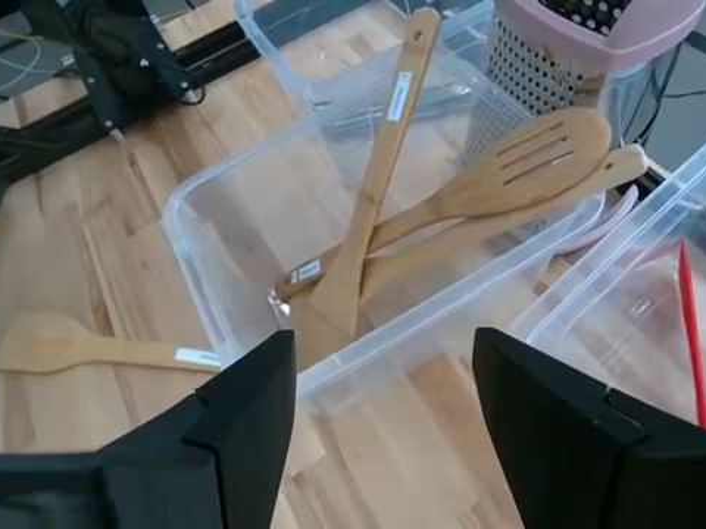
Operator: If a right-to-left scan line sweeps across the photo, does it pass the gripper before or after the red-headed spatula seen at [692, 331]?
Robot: after
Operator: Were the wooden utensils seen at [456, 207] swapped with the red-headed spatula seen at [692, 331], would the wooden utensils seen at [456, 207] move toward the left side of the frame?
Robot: no
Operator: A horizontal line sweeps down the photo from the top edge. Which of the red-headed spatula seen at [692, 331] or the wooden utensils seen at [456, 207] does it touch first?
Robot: the wooden utensils
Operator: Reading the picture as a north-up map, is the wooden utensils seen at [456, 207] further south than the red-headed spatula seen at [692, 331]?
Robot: no
